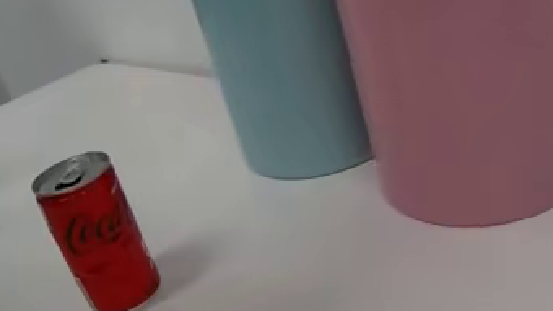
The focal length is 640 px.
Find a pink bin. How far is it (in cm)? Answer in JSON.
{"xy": [461, 15], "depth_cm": 36.1}
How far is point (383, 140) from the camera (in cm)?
44.6
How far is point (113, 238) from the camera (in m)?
0.41
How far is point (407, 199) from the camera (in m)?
0.45
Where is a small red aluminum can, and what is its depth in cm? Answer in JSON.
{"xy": [87, 210], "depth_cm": 39.7}
